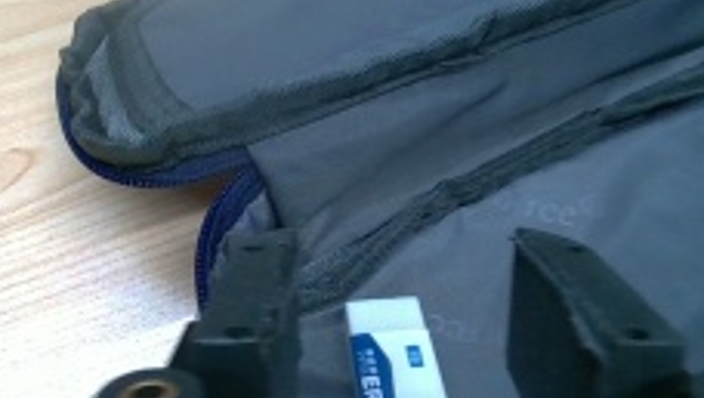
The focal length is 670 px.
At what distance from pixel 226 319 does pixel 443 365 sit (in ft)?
0.288

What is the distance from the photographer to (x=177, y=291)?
17.2cm

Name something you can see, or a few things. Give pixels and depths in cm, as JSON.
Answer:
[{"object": "open pencil case", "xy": [674, 168], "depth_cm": 18.6}, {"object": "eraser", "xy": [402, 396], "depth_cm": 13.5}]

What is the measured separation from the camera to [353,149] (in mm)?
163

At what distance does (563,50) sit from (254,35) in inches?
3.14

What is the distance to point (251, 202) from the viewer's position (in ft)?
0.510

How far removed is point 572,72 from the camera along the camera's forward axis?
0.182 m

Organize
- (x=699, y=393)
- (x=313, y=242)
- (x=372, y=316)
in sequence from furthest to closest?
(x=313, y=242) → (x=372, y=316) → (x=699, y=393)

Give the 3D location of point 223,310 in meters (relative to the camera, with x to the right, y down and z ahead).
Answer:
(-0.015, 0.013, 0.080)

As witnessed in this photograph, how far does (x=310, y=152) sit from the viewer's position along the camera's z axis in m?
0.158

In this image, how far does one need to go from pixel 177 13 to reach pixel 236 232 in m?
0.080

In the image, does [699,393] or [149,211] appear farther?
[149,211]

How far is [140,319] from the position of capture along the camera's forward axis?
0.551ft

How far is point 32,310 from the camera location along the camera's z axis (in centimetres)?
16.9

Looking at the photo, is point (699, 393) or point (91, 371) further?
point (91, 371)

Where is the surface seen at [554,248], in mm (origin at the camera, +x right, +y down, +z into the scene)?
(29, 7, 96)

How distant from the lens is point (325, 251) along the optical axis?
171 millimetres
